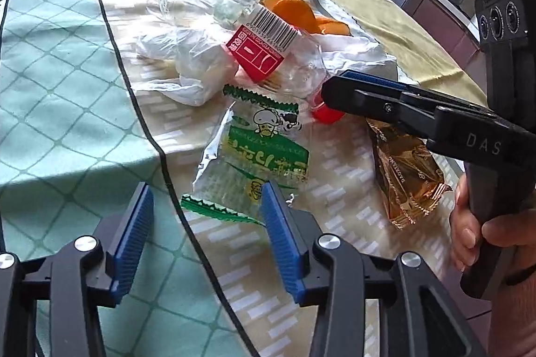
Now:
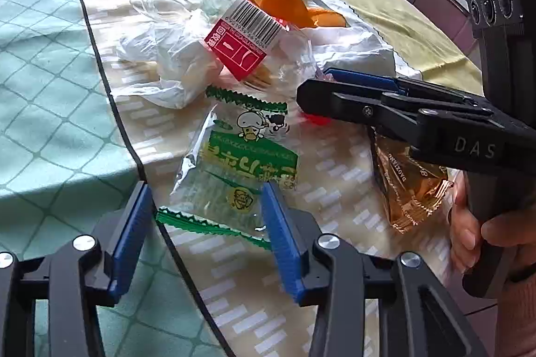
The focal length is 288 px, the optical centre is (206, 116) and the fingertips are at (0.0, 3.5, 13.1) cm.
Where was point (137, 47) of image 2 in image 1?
[158, 45]
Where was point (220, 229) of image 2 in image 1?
[239, 217]
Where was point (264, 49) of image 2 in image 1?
[282, 53]
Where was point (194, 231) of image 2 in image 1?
[216, 217]
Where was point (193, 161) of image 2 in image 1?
[213, 153]
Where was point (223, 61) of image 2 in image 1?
[241, 63]
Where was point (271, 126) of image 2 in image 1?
[285, 124]
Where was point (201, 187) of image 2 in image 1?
[220, 178]
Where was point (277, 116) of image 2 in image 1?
[290, 115]
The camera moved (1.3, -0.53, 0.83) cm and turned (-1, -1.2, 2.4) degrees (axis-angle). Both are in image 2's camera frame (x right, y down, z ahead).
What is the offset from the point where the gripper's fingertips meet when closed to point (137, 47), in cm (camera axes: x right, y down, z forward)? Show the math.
In image 1: (158, 45)
Lens distortion: small
Corrected for the turn = (158, 45) rotated by (1, 1.2, -2.4) degrees = (161, 42)
Parallax in x = 161 - 137 = 24 px
Pixels from centre = 161 - 206 = -45 px
Depth = (focal length * move right - pixels from centre * move ahead) / parallax = (288 * 1.3 - (-45) * 0.83) / 24 = (374.4 - (-37.35)) / 24 = 411.75 / 24 = 17.2 cm
Right of the camera ≈ -4.3 cm
Down from the camera ≈ -4.3 cm
From the fingertips = (right, down, depth) - fingertips = (-4.3, -4.3, 17.2) - (0.0, 3.5, 13.1) = (-4.3, -7.8, 4.1) cm
Would closing now pinch that exact spot? no
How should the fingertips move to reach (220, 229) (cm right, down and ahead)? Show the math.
In image 1: (239, 217)
Lens distortion: small
Corrected for the turn = (239, 217) rotated by (1, 1.2, -2.4) degrees = (249, 210)
Parallax in x = 249 - 220 = 29 px
Pixels from centre = 249 - 206 = 43 px
Depth = (focal length * move right - pixels from centre * move ahead) / parallax = (288 * 1.3 - 43 * 0.83) / 29 = (374.4 - 35.69) / 29 = 338.71 / 29 = 11.7 cm
Right of the camera ≈ 0.6 cm
Down from the camera ≈ 4.9 cm
From the fingertips = (right, down, depth) - fingertips = (0.6, 4.9, 11.7) - (0.0, 3.5, 13.1) = (0.6, 1.4, -1.4) cm
Would closing now pinch that exact spot? maybe
